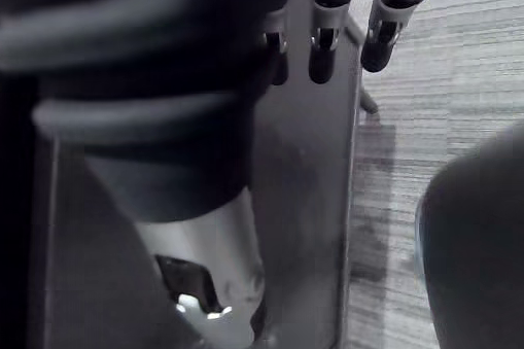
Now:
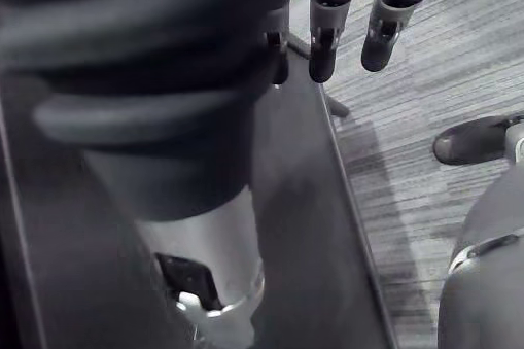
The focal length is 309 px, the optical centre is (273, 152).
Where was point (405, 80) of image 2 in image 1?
[443, 97]
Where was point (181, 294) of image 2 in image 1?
on the gripper
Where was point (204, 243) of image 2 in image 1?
on the gripper
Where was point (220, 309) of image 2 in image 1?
on the gripper
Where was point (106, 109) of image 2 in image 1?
on the gripper
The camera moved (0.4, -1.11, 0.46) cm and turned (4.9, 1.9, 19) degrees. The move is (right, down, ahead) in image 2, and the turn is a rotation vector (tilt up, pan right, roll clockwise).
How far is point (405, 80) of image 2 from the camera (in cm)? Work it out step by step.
In image 1: (443, 97)
Lens distortion: small
Corrected for the turn = (443, 97) rotated by (-4.9, -1.9, -19) degrees = (405, 75)
Shift in y = 75 - 80 = -5 px, too small to triangulate
Estimated depth ≈ 62.2 cm
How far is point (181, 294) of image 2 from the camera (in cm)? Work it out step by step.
In image 1: it moves with the camera, so can't triangulate
Estimated depth ≈ 9.2 cm
